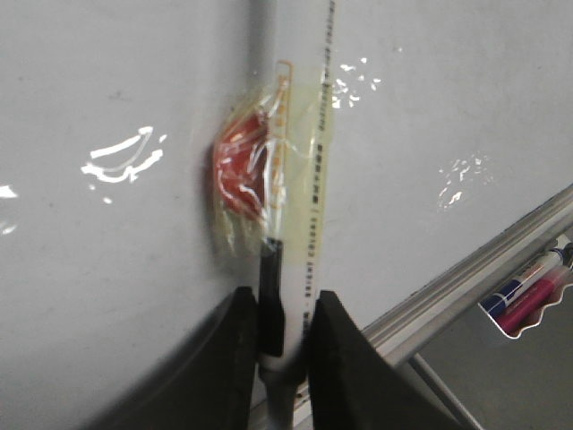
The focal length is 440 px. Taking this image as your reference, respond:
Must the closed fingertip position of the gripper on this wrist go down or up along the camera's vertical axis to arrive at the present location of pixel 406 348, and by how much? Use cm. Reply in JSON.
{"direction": "down", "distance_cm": 2.4}

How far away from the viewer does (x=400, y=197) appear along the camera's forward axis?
169 mm

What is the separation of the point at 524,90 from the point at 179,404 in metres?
0.213

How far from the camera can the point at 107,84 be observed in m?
0.103

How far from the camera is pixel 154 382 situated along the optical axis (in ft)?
0.389

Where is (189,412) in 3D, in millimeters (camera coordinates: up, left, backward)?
(-31, 14, -64)

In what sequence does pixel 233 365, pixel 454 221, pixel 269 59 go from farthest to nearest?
pixel 454 221
pixel 269 59
pixel 233 365

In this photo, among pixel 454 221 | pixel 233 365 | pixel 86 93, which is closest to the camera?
pixel 233 365

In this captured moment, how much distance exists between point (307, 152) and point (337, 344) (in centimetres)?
4.3

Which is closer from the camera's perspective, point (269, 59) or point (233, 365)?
point (233, 365)

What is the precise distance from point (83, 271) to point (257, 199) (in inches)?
1.75

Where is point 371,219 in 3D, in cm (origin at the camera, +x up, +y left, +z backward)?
(-0.8, -3.1, -16.1)

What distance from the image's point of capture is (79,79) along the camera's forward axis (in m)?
0.099

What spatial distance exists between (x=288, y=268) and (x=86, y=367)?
0.055m

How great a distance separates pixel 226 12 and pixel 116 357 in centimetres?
9.4

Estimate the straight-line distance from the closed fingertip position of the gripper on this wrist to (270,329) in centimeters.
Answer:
1.1

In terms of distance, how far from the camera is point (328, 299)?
0.349 feet

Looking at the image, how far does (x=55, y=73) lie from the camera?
0.096 meters

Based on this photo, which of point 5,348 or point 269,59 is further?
point 269,59

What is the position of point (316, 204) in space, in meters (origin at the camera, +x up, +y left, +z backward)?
(-0.002, -0.007, -0.106)

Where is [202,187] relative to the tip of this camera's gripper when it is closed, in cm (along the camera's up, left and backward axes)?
(3.6, 2.2, -0.2)

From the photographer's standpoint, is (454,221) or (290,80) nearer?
(290,80)

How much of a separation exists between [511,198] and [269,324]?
162 millimetres

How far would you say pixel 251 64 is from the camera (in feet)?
0.403

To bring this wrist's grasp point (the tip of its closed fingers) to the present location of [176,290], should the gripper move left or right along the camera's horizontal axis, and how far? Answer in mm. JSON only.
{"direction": "left", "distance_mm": 29}

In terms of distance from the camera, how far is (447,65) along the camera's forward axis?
17.7 cm

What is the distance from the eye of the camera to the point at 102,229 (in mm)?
105
